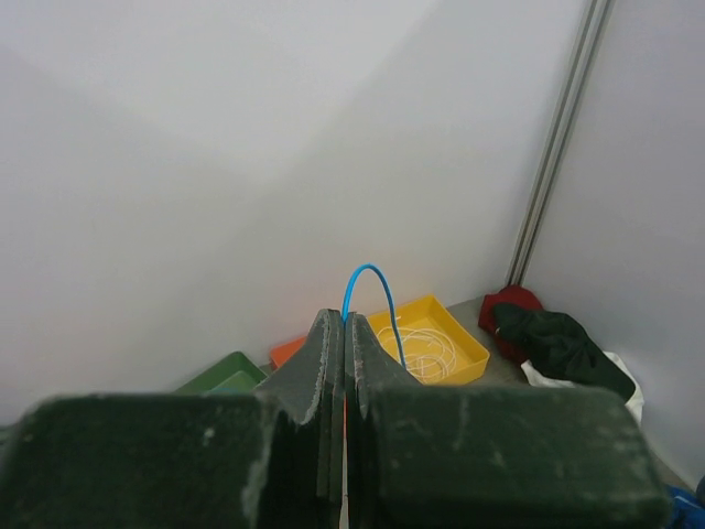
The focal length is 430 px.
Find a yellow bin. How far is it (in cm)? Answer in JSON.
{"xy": [442, 353], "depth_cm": 90.6}
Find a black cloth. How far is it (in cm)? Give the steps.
Position in the image: (556, 344)
Endpoints: (542, 374), (583, 328)
Apparent size = sqrt((583 - 542)^2 + (374 - 328)^2) = 62 px
Real size: about 11.7 cm
Depth = focal length * real size / apparent size = 430 * 11.7 / 62 = 81.1 cm
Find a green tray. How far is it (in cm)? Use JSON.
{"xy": [234, 374], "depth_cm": 84.8}
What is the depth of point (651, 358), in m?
0.764
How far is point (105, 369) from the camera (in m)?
0.733
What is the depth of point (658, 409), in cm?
77.6
